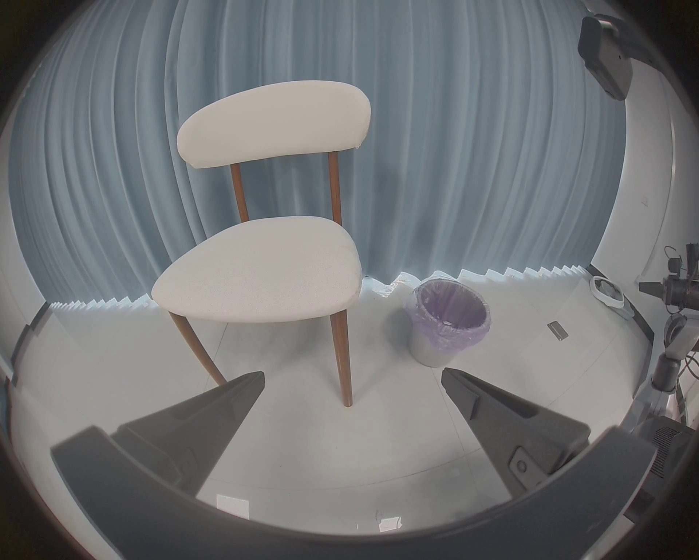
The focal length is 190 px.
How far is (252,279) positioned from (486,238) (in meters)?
1.09

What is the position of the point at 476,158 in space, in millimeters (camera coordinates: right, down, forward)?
(547, -521, 629)

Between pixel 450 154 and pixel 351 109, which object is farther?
pixel 450 154

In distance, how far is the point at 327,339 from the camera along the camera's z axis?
0.71m

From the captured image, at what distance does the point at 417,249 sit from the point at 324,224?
56.7 cm

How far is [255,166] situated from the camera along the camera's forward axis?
57.6 cm

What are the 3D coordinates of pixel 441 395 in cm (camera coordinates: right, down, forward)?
(29.7, 37.0, 51.5)

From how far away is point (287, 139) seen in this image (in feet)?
1.27

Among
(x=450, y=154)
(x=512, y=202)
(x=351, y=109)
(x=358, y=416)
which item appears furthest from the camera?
(x=512, y=202)

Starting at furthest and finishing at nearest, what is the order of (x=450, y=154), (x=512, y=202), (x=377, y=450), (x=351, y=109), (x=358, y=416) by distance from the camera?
1. (x=512, y=202)
2. (x=450, y=154)
3. (x=358, y=416)
4. (x=377, y=450)
5. (x=351, y=109)

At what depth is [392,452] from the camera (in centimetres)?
39.2

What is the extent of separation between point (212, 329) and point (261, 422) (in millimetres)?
487

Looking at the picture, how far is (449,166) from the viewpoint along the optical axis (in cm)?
60.4

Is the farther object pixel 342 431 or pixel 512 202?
pixel 512 202

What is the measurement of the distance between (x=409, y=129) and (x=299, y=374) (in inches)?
35.44

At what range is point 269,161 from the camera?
1.904 feet

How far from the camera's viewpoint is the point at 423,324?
0.47m

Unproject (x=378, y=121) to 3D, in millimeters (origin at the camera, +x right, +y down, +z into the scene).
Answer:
(104, -558, 543)

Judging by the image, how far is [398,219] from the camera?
712 mm

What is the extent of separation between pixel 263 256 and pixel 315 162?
18.94 inches

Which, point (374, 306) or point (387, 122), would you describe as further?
point (374, 306)

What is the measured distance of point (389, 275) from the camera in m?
0.89

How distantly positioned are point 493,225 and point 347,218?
0.76 metres
